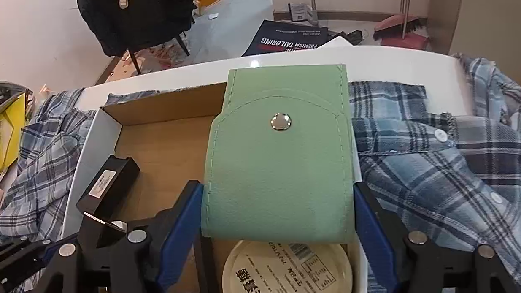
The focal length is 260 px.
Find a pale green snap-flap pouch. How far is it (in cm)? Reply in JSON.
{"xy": [273, 185], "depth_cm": 11.3}
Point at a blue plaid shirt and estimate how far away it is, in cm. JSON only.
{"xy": [461, 185], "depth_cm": 14.3}
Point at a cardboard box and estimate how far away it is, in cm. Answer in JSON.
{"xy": [163, 130], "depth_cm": 24.2}
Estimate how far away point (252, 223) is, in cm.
10.8
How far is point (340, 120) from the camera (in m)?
0.124
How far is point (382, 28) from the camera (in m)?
1.176
